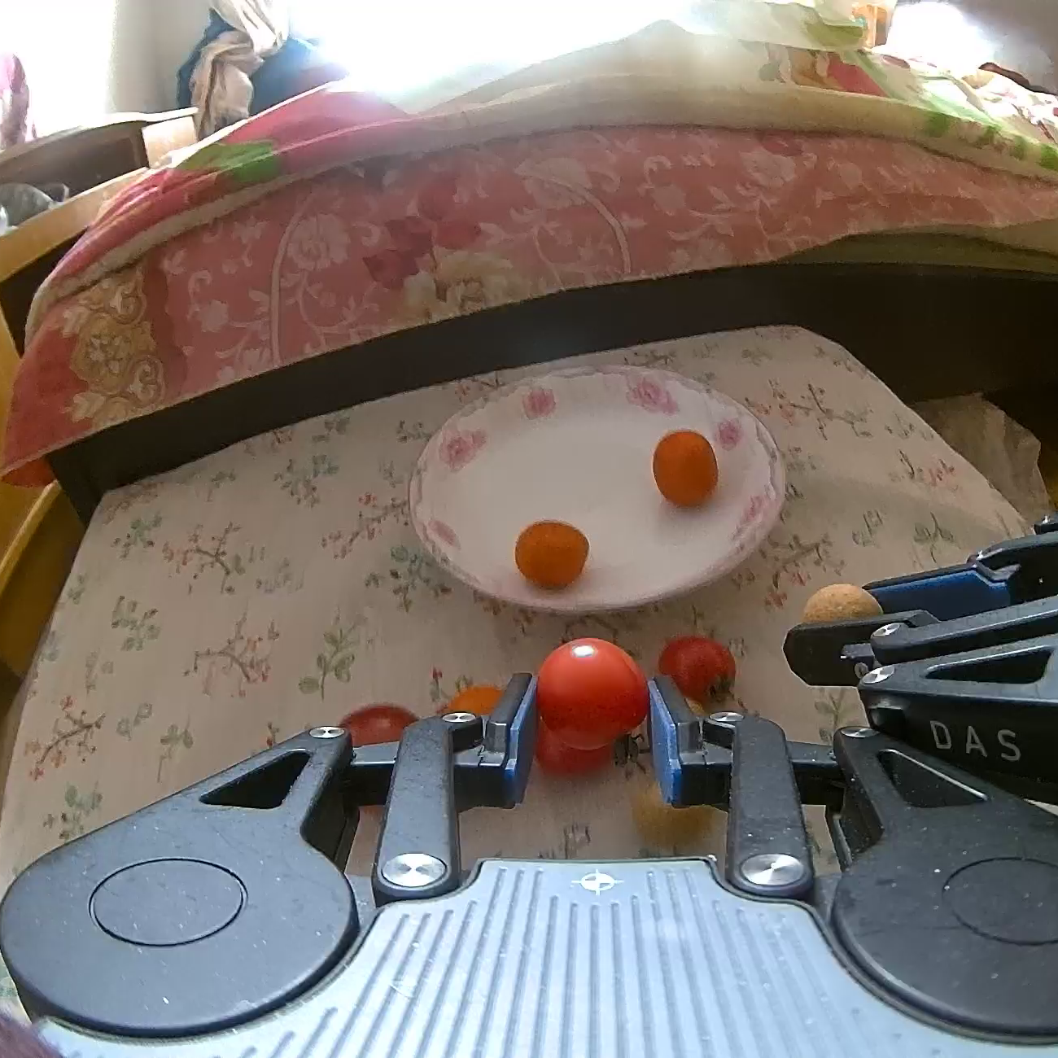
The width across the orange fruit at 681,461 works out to 0.031 metres.
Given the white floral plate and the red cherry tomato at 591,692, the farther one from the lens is the white floral plate.
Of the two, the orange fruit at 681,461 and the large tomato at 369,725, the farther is the orange fruit.
